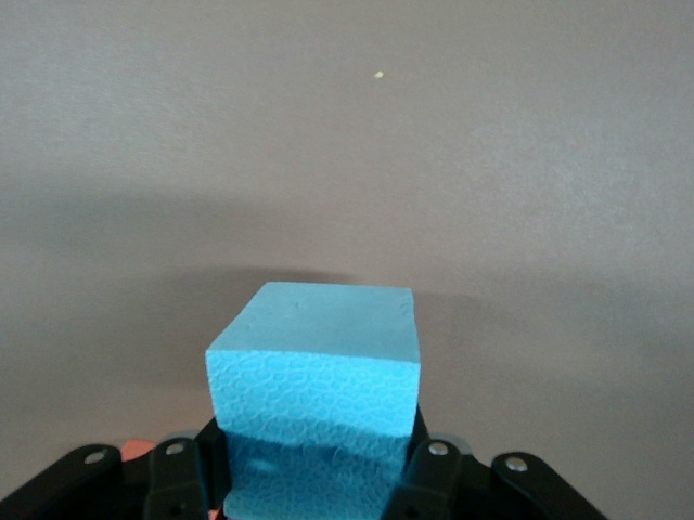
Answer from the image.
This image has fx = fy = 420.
Q: Is the surface at [602, 293] farther from the camera than the light blue cube located at [315, 367]? True or false?
A: True
Q: Camera distance of the surface at [72, 235]? Reply in plain English.
A: 22.2 cm or so.
Q: nearer the camera? the surface at [310, 363] or the surface at [115, 241]
Reply in plain English.
A: The nearer one is the surface at [310, 363].
Q: Camera-to-surface at [363, 128] range? Reply in plain English.
A: Estimated at 21.2 cm.
Q: Say whether the surface at [501, 112] is located less than 10 cm from the camera that shot this. True or false?
A: False
Q: If I'm looking through this camera, how far away is the surface at [590, 147]? Reply in plain English.
A: Approximately 21.3 cm.
Q: If you measured straight from the surface at [310, 363] to the surface at [115, 241] with a ruler, what would you get? Reply in plain English.
A: About 16.3 cm.
